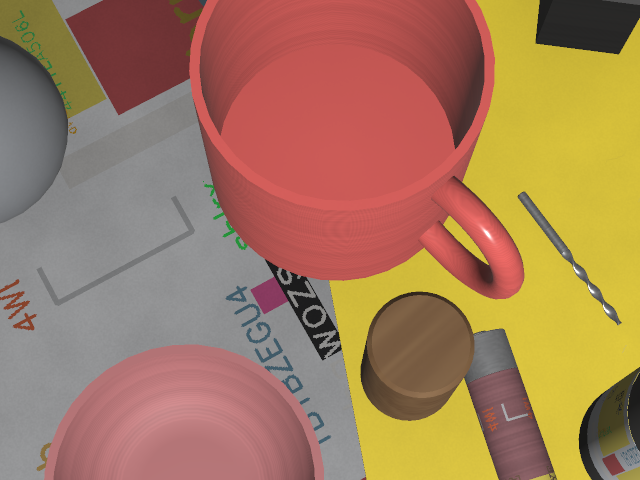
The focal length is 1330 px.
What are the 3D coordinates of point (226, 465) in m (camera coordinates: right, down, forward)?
(-0.032, 0.076, 0.450)

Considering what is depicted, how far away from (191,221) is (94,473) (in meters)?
0.095

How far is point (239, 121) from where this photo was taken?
1.574 feet

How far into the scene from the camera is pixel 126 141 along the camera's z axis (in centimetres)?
48.4

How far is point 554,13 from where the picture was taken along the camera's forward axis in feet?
1.527

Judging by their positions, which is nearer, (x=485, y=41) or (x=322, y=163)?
(x=485, y=41)

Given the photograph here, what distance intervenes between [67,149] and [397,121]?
0.393 feet

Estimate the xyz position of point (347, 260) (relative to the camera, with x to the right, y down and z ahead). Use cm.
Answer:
(0.9, 0.7, 44.1)

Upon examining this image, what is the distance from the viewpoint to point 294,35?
1.551ft

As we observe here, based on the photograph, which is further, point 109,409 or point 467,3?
point 109,409

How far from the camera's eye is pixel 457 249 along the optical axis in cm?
44.5

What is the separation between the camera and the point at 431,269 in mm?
470

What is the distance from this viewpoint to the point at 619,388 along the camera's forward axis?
40.9 cm

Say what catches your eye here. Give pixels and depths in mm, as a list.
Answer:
- battery (506, 411): 439 mm

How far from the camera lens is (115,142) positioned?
0.484m

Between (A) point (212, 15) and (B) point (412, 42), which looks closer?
(A) point (212, 15)

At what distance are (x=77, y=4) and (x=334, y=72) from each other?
3.95 inches

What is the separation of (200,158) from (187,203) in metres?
0.018
